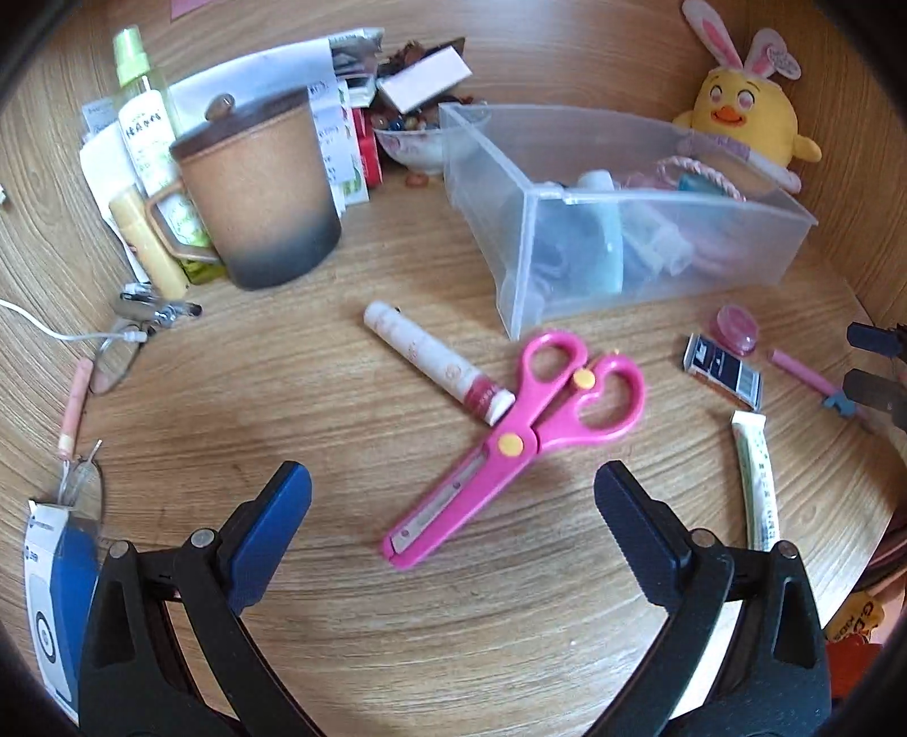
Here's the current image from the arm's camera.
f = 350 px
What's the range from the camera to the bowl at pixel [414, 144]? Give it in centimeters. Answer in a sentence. Relative to the camera, the bowl at pixel [414, 144] sits at a depth of 23.9 cm.
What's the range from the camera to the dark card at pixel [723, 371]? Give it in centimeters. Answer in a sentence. Relative to the camera, the dark card at pixel [723, 371] sits at a depth of 14.0 cm.
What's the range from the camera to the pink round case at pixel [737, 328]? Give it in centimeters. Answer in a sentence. Relative to the camera, the pink round case at pixel [737, 328] sits at a depth of 15.0 cm.
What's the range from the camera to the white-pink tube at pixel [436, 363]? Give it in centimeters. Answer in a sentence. Relative to the camera, the white-pink tube at pixel [436, 363] sits at a depth of 14.9 cm.
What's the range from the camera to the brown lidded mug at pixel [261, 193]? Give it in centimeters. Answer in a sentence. Relative to the camera, the brown lidded mug at pixel [261, 193] sits at a depth of 14.9 cm.
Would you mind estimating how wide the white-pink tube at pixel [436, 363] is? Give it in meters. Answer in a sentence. For the white-pink tube at pixel [436, 363], the width is 0.016 m.
